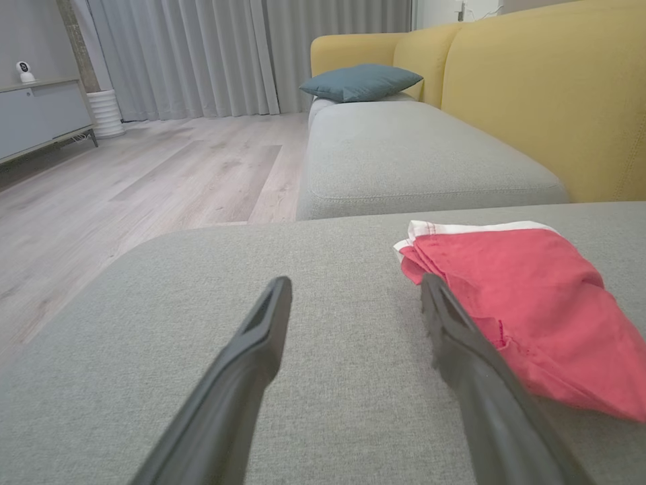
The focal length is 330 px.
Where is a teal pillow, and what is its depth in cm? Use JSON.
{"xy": [368, 81], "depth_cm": 158.5}
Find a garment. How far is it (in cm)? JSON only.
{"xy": [523, 281], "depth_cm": 22.0}
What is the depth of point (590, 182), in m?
0.661
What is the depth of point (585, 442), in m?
0.189
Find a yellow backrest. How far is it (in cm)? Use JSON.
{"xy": [628, 88], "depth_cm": 55.7}
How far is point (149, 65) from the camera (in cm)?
319.3
